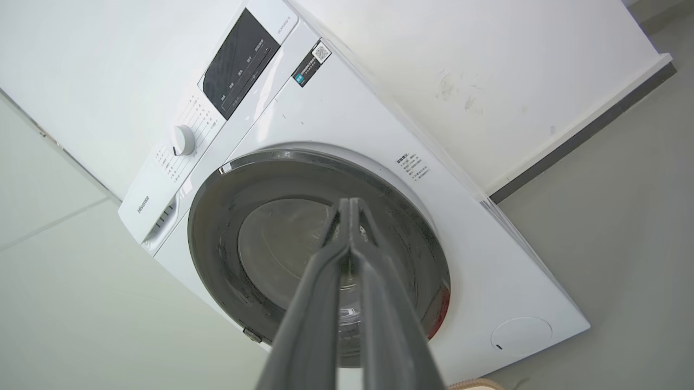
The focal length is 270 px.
What's the real length of the control panel, longest dimension (centimeters)? It may not be in the frame, in which case answer "n/a". -> I'd guess 14.9 centimeters.
